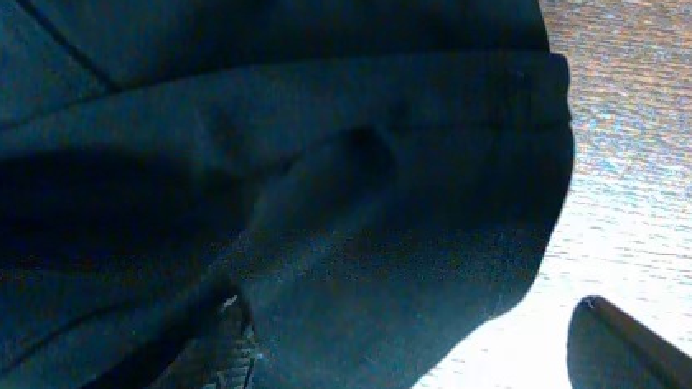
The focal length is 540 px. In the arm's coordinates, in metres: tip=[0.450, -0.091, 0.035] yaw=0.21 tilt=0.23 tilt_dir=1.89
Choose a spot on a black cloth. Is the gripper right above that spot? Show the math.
Black cloth: at (226, 81)
Spot straight below the gripper: (411, 238)
Error right in the picture ≈ -0.045 m
Error up in the picture ≈ 0.038 m
Picture right, in the arm's axes = (cos(yaw), sin(yaw)) = (cos(0.21), sin(0.21)) = (0.978, 0.208)
Picture up, in the arm's axes = (-sin(yaw), cos(yaw)) = (-0.208, 0.978)
Move = error right · picture right + error up · picture up = -0.045 · (0.978, 0.208) + 0.038 · (-0.208, 0.978) = (-0.052, 0.028) m
Goal = tip + move = (0.450, -0.091) + (-0.052, 0.028) = (0.398, -0.063) m
Length of the move = √((-0.052)² + 0.028²) = 0.059 m
Lined up (within 0.02 m)? 0.059 ≥ 0.02, so no
